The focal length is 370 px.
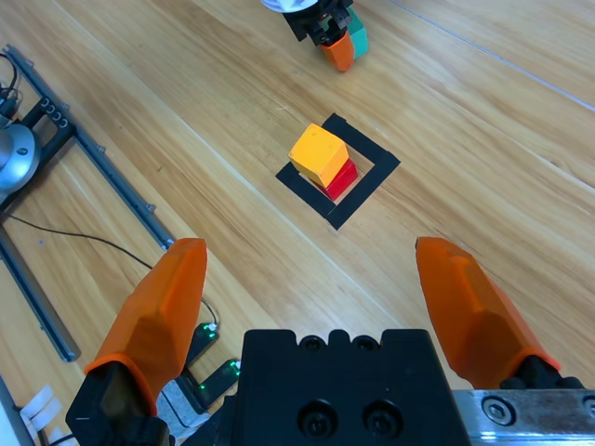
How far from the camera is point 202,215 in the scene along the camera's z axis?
45.2cm

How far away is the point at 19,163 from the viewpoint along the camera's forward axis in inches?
19.93

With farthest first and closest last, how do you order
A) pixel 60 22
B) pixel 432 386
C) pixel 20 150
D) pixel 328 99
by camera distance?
1. pixel 60 22
2. pixel 20 150
3. pixel 328 99
4. pixel 432 386

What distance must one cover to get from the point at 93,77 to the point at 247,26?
0.261 meters

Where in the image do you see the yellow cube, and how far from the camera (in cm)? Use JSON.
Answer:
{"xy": [318, 153], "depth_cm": 34.0}

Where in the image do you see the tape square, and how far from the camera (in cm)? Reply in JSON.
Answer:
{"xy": [367, 190], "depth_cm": 40.0}

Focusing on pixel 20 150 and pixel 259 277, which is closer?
pixel 259 277

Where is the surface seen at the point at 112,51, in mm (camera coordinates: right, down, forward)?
(-290, -281, 565)

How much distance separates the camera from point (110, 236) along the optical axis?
0.485m

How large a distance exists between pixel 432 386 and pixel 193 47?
56.4 centimetres

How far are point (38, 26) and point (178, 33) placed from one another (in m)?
0.300

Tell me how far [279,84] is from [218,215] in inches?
7.27

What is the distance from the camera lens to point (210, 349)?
40.9 cm

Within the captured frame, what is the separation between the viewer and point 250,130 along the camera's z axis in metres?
0.461

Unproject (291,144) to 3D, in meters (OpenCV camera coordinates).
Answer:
(-0.007, -0.104, 0.440)

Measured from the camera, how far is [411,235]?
14.82 inches

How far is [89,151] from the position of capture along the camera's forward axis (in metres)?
0.510

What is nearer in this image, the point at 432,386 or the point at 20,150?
the point at 432,386

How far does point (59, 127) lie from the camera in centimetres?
52.5
